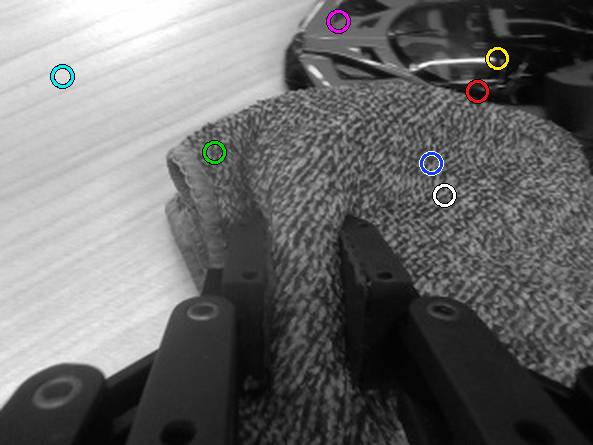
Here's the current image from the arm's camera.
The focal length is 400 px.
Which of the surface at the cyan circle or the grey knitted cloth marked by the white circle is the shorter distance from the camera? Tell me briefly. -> That's the grey knitted cloth marked by the white circle.
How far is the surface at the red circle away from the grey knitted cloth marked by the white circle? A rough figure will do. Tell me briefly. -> 6 cm or so.
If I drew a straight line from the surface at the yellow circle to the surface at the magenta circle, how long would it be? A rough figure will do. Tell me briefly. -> Close to 5 cm.
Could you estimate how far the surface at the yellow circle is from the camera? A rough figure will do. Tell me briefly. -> 13 cm from the camera.
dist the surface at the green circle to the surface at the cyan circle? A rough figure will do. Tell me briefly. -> Somewhere around 9 cm.
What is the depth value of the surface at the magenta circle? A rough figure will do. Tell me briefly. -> About 14 cm.
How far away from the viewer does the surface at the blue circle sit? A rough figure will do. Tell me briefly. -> Roughly 10 cm from the viewpoint.
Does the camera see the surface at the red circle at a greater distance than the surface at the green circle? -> yes
